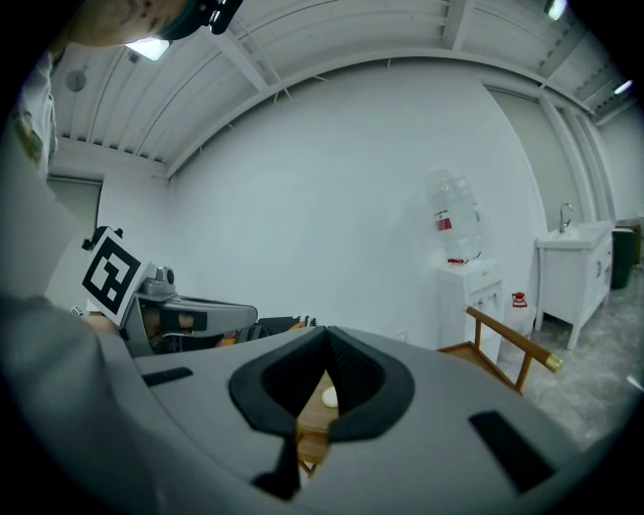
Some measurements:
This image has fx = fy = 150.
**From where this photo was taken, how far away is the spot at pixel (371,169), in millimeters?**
935mm.

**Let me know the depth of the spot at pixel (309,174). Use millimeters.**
1073mm.

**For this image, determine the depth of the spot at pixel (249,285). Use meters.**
1.287m.

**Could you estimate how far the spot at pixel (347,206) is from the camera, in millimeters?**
1004mm.

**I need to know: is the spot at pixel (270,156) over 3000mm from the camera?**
No.

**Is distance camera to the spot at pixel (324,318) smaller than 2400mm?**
Yes.

